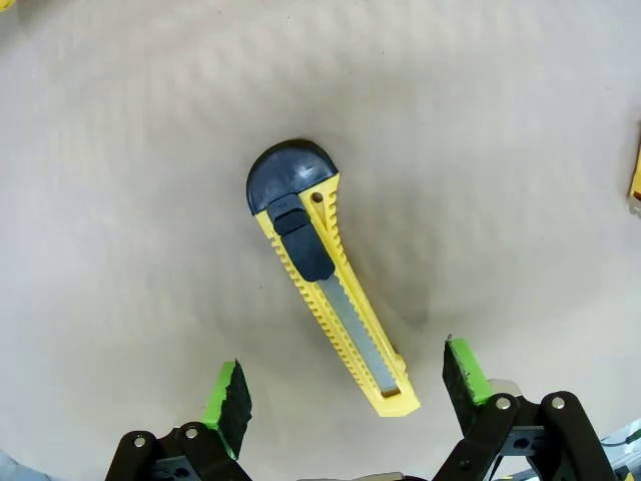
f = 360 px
Is it the case that the spot at pixel (142, 79) is closer to the camera than the spot at pixel (536, 335)? True or false?

true

I'm checking: the spot at pixel (41, 316) further than 70 millimeters from the camera? True or false?

true

Depth estimate for the spot at pixel (386, 295), please.

157 millimeters

Range to the spot at pixel (201, 215)?

150 millimeters

